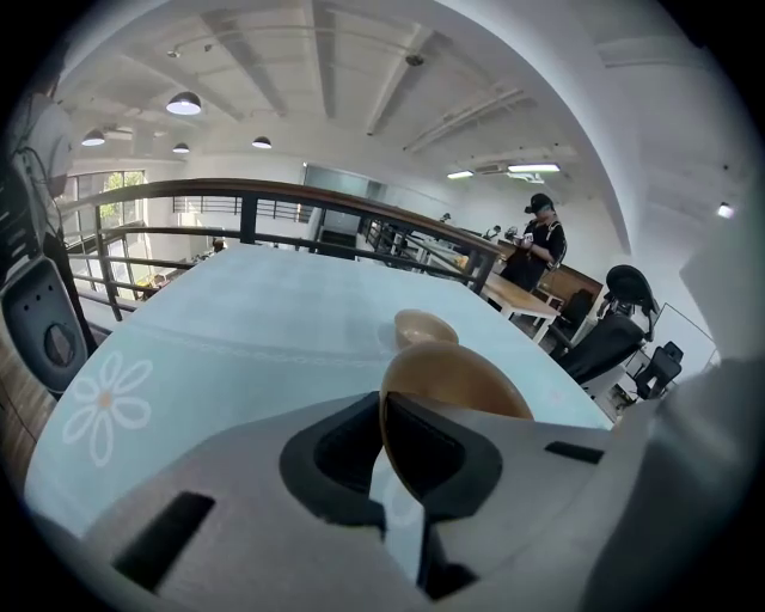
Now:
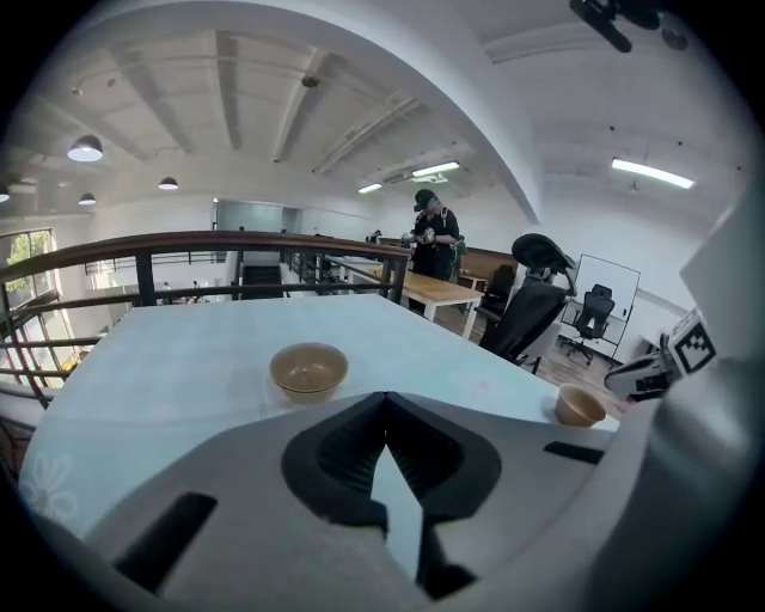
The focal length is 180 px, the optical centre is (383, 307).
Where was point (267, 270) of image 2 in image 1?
[343, 238]
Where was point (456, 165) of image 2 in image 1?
[555, 168]
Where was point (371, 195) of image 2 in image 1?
[460, 182]
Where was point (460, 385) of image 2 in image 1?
[537, 387]
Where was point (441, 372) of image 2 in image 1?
[522, 371]
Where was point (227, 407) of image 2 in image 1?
[344, 346]
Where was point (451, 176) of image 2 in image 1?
[548, 179]
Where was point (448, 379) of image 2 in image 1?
[528, 379]
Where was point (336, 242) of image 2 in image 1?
[435, 224]
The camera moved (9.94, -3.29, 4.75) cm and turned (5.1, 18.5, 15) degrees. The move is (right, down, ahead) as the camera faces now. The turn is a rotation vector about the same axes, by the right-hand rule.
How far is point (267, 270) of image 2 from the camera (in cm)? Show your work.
In image 1: (343, 238)
Lens distortion: too large to triangulate
Depth by eye ≈ 511.5 cm
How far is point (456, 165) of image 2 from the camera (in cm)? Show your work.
In image 1: (555, 168)
Lens distortion: too large to triangulate
Depth by eye ≈ 286.1 cm
